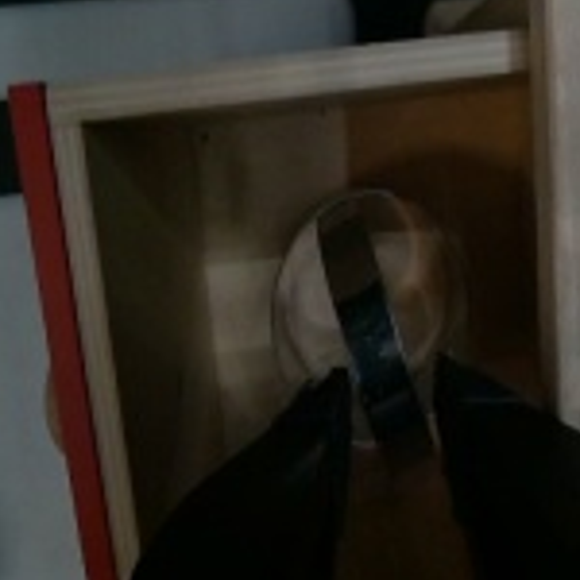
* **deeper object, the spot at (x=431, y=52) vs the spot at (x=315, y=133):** spot at (x=315, y=133)
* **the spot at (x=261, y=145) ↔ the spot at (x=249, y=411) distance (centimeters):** 6.9
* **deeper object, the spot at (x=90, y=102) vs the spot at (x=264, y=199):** spot at (x=264, y=199)
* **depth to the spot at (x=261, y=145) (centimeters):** 20.5
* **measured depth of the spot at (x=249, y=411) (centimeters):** 21.4
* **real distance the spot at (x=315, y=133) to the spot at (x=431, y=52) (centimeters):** 9.5
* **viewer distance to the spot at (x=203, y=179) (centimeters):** 20.7
